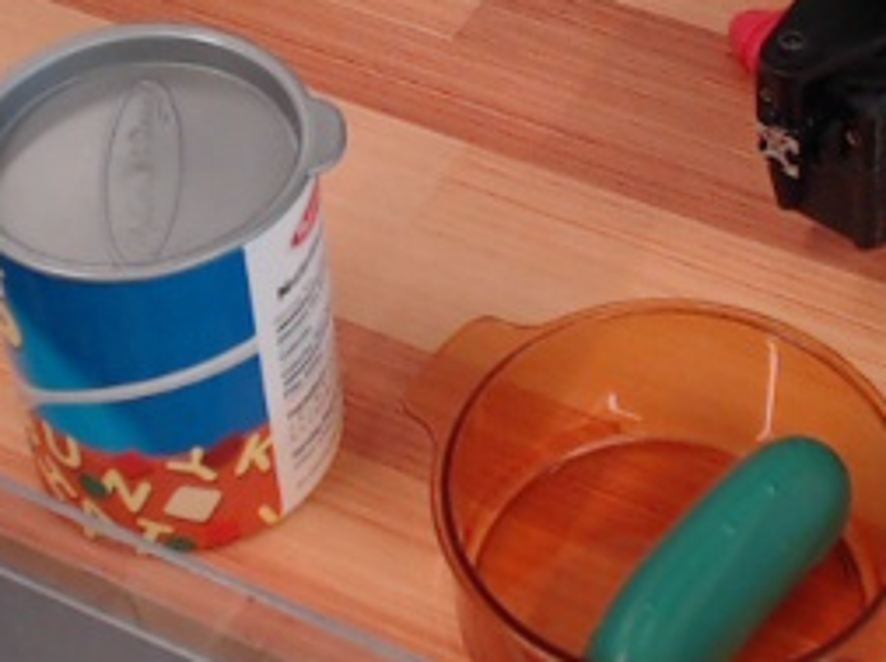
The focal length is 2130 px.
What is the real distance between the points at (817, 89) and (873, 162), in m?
0.019
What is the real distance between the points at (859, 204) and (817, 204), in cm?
2.3
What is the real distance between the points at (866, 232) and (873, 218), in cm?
0.5
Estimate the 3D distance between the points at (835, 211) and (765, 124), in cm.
4.4
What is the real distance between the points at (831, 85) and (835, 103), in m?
0.004
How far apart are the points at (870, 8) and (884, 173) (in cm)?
3.5
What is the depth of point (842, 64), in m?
0.411
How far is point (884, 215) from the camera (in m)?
0.432
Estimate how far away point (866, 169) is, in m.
0.418
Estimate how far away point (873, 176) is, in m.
0.420
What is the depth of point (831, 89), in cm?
41.1
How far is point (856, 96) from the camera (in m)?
0.410
